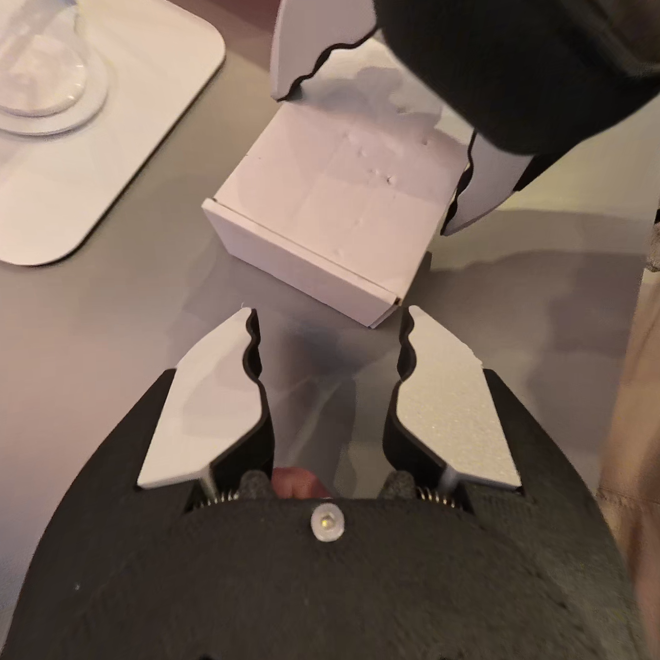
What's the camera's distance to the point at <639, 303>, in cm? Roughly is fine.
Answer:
About 24 centimeters
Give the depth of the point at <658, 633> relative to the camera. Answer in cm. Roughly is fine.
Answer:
About 17 centimeters
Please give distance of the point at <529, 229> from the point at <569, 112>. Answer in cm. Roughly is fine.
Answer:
About 21 centimeters
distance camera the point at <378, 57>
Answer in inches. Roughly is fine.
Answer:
About 6 inches
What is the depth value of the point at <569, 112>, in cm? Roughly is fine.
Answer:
About 5 centimeters
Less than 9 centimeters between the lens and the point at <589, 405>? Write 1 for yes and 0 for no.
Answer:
0
